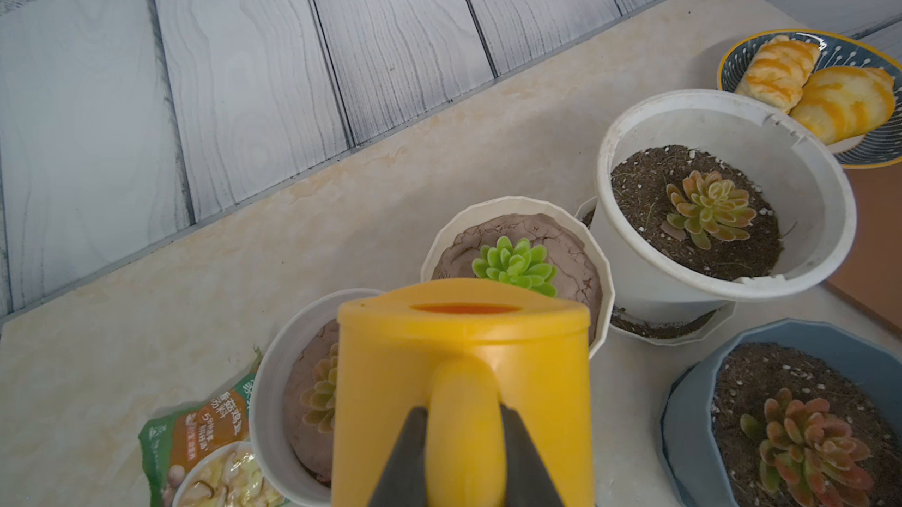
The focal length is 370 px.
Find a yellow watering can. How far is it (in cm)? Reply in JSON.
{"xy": [463, 419], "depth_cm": 6.2}
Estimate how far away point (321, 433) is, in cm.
24.3
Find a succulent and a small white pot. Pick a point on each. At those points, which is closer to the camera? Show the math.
Succulent: at (507, 264), depth ≈ 26.3 cm
Small white pot: at (725, 124), depth ≈ 29.5 cm
Depths: 26.3 < 29.5
Answer: succulent
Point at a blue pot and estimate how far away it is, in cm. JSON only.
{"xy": [696, 464], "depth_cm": 23.4}
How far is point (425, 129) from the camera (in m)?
0.500
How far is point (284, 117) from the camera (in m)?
0.436
